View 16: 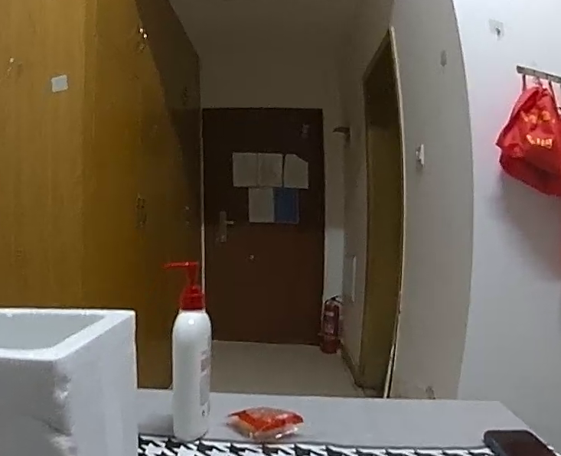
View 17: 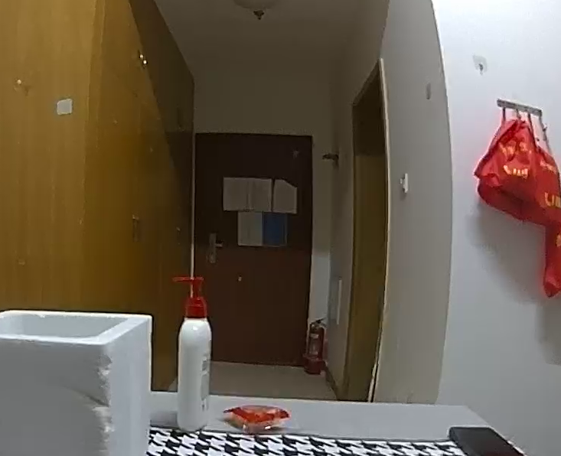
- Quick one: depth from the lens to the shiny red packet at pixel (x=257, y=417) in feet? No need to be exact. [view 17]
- 2 ft
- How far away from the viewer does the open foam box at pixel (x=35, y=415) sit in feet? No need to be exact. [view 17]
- 1 ft
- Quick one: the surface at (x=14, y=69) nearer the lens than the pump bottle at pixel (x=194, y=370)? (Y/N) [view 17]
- N
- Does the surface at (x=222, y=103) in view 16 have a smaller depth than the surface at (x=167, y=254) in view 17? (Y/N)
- N
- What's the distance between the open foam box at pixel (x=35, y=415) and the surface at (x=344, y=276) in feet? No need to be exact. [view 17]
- 10 ft
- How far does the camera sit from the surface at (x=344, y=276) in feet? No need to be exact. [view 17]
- 11 ft
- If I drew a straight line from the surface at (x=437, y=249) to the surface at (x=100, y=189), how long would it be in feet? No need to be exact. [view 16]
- 4 ft
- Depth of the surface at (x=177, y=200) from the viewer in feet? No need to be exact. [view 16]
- 10 ft
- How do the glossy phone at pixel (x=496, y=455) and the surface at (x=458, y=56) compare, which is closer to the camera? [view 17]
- the glossy phone at pixel (x=496, y=455)
